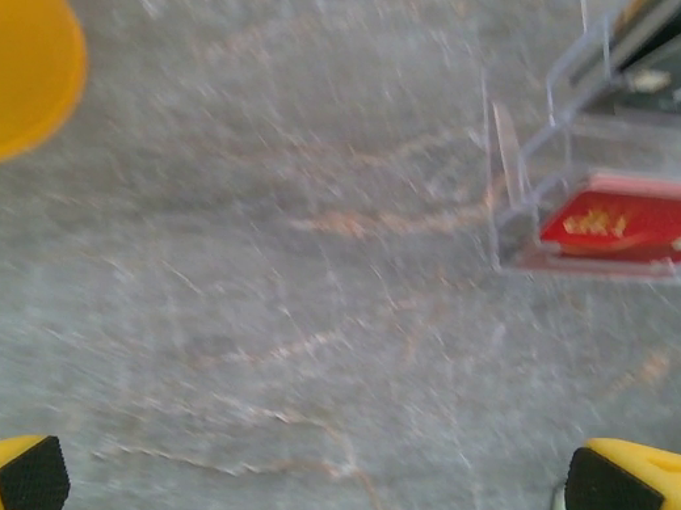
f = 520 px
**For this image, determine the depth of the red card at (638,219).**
21.8 centimetres.

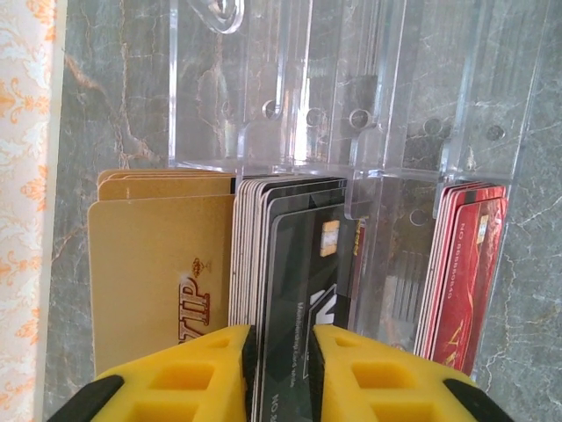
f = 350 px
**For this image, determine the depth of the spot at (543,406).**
15.6 centimetres.

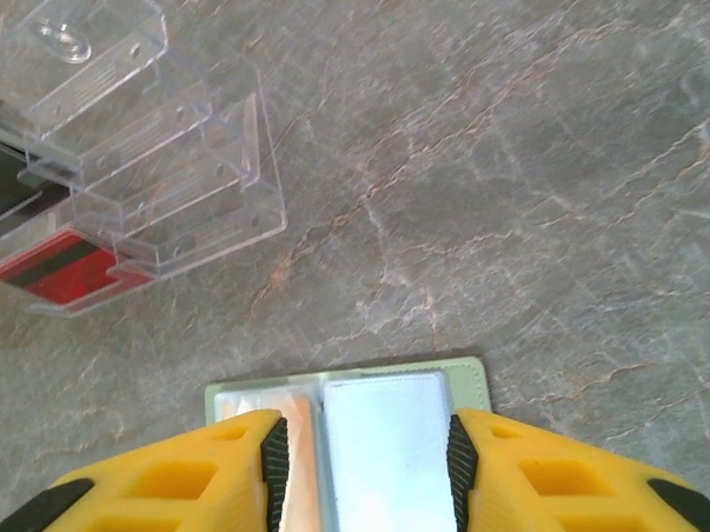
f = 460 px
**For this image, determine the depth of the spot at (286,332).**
24.4 centimetres.

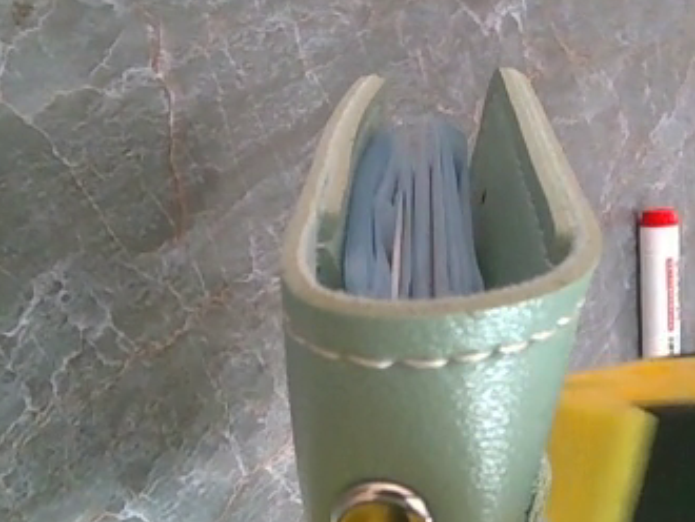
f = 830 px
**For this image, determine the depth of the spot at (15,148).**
14.2 centimetres.

